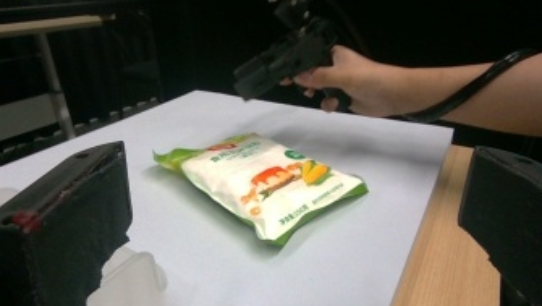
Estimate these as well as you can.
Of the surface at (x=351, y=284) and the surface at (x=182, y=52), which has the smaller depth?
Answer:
surface at (x=351, y=284)
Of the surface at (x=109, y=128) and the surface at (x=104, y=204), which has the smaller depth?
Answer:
surface at (x=104, y=204)
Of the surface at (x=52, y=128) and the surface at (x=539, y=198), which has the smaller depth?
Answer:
surface at (x=539, y=198)
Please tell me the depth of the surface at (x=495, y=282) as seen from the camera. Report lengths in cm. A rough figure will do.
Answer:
30
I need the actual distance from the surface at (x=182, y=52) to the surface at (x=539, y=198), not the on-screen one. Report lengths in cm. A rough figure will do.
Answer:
158
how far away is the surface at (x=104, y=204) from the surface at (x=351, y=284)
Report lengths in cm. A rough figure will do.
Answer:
23
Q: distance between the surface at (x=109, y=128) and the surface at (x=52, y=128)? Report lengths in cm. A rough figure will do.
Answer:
190
